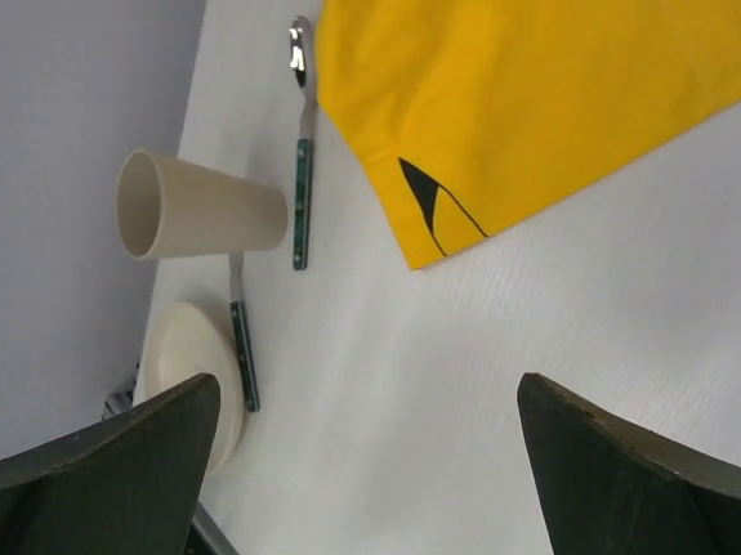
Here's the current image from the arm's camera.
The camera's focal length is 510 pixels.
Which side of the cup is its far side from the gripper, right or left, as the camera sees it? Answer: left
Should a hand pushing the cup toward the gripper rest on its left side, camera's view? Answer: yes
